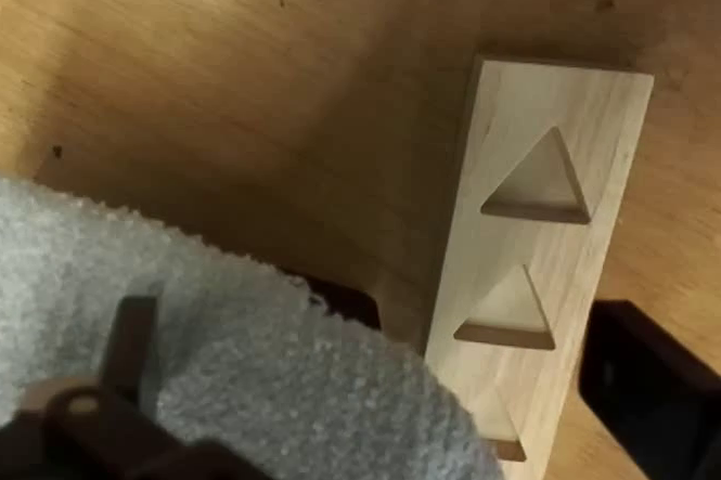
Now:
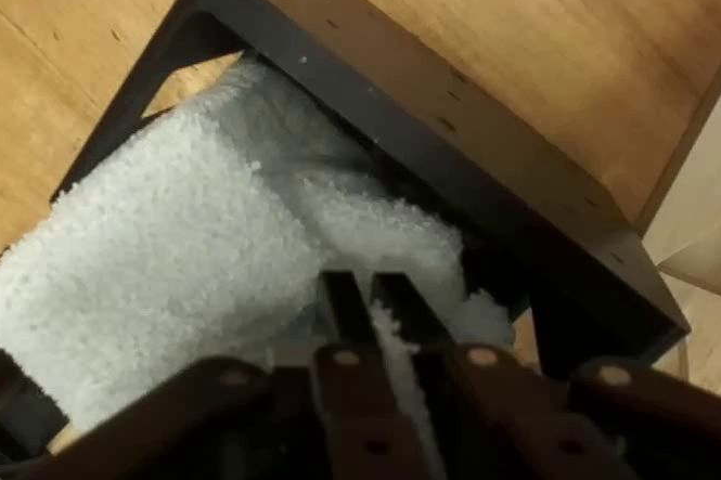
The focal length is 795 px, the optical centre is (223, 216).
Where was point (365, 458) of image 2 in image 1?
on the gripper
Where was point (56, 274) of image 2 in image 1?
moved
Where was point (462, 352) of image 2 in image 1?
on the gripper
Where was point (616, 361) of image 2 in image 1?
on the gripper
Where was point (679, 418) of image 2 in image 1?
on the gripper
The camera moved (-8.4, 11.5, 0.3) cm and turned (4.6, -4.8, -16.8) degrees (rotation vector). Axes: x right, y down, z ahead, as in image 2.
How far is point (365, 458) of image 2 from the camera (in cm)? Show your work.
In image 1: it moves with the camera, so can't triangulate
Depth by eye ≈ 9.5 cm
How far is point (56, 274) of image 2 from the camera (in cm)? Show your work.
In image 1: it moved, so can't triangulate
Depth by eye ≈ 15.9 cm
